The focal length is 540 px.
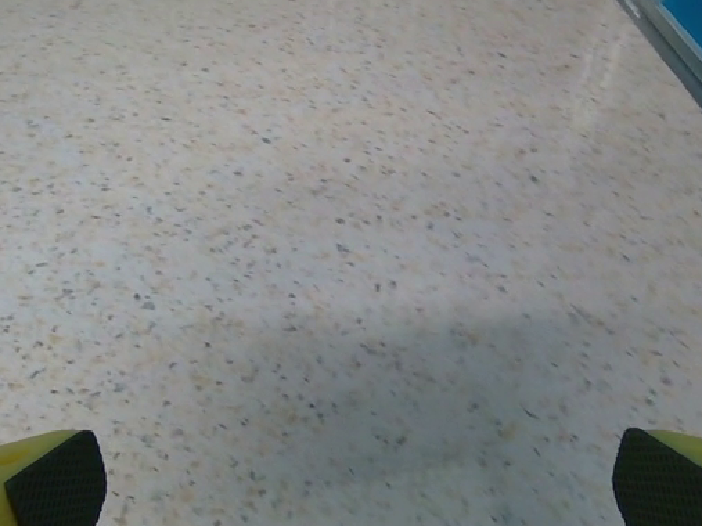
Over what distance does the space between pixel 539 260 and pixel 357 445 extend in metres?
0.11

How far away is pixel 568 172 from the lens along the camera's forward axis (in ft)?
0.89

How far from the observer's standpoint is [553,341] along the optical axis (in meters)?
0.21

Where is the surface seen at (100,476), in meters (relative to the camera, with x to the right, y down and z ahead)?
(-0.044, 0.037, 0.094)

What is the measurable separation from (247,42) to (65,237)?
0.17 meters

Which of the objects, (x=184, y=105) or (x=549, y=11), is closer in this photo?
(x=184, y=105)

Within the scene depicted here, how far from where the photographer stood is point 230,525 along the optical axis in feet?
0.57

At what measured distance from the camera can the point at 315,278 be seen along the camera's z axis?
0.23 metres

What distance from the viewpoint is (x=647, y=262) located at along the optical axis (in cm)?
23.8

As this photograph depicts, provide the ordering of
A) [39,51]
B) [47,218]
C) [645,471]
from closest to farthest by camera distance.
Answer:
[645,471] < [47,218] < [39,51]

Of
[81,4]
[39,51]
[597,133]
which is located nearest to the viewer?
[597,133]

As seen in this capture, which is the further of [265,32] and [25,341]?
[265,32]

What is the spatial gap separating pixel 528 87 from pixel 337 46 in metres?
0.12

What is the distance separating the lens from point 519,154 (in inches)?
10.93

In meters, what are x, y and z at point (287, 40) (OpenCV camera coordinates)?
(-0.039, -0.138, 0.333)

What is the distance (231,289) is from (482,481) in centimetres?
12.1

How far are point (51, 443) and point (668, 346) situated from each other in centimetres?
21.6

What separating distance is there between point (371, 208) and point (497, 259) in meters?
0.06

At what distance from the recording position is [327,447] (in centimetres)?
18.9

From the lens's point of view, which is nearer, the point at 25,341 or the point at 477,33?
the point at 25,341

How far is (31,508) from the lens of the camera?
7.5 centimetres

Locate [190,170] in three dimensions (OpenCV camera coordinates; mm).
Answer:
(-79, -45, 266)

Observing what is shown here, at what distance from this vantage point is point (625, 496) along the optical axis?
0.09 m
